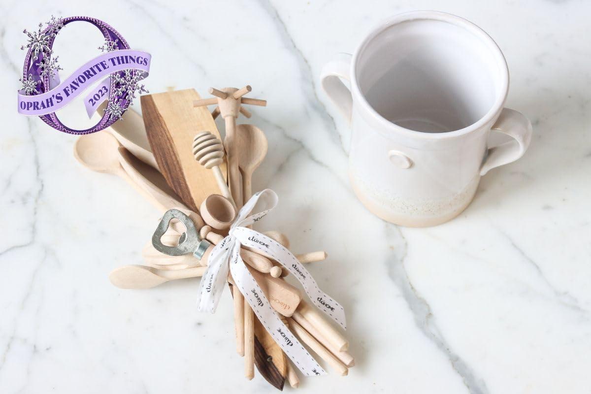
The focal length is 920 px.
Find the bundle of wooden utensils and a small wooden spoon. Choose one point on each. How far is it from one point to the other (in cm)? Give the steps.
Bundle of wooden utensils: pixel (212, 208), depth ≈ 77.2 cm
Small wooden spoon: pixel (148, 276), depth ≈ 78.5 cm
Gap in the image plane ≈ 7.9 cm
Depth gap = 78.5 − 77.2 = 1.3 cm
Straight-line distance = √(gap in the image plane² + depth gap²) = √(7.9² + 1.3²) = 8.0 cm
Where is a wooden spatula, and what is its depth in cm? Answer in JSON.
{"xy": [178, 142], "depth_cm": 82.9}
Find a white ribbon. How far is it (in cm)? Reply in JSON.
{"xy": [251, 286], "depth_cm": 75.5}
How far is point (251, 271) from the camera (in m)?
0.769
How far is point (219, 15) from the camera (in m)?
0.945
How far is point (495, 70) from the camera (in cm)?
73.5
